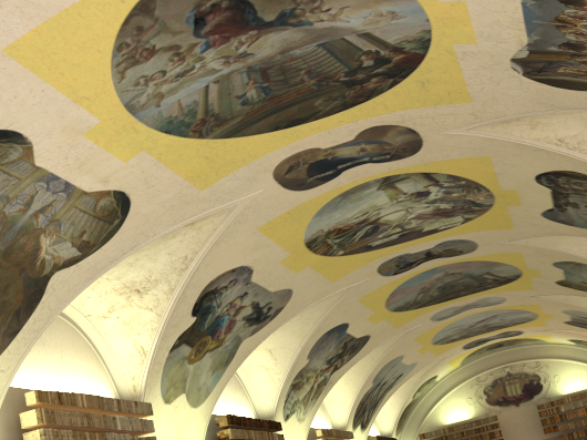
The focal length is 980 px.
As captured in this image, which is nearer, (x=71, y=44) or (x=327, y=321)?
(x=71, y=44)

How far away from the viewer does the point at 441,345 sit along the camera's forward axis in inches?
1389

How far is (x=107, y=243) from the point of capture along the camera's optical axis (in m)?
14.5

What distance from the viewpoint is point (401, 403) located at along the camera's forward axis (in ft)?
130

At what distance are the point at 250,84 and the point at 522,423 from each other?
31193 mm

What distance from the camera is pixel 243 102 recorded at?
42.9 ft

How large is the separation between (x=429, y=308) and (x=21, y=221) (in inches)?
714

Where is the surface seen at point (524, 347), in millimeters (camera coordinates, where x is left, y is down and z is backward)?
(-9782, 5385, -41071)

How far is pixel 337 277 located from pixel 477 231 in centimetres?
329

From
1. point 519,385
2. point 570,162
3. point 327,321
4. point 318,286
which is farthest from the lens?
point 519,385

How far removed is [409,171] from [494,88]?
380 cm

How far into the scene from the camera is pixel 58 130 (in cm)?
1173

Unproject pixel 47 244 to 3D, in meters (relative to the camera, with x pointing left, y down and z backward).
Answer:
(3.33, 0.34, -13.39)

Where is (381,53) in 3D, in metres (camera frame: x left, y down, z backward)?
(-1.11, -2.07, -12.47)

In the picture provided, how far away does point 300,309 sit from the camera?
22546 millimetres

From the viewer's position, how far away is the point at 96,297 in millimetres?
17064

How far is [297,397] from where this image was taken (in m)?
26.7

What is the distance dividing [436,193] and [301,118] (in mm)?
5275

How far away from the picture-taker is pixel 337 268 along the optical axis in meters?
21.5

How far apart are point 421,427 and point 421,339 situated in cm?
1009

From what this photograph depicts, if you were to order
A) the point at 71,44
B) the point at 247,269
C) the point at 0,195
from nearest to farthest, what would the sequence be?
the point at 71,44 → the point at 0,195 → the point at 247,269

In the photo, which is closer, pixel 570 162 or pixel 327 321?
pixel 570 162

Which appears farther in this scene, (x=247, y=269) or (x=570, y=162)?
(x=247, y=269)
